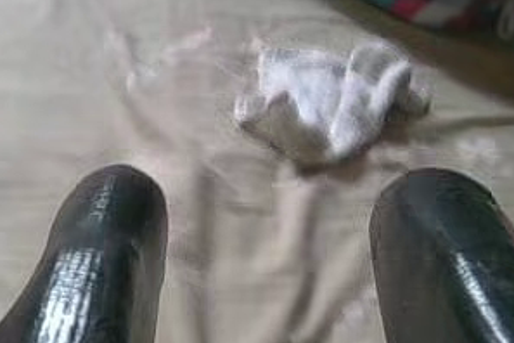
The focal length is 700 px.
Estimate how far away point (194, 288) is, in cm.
49.4
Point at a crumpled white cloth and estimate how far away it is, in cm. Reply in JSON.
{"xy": [334, 99], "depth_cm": 64.8}
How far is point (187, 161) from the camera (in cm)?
59.1
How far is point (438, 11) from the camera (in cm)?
72.8
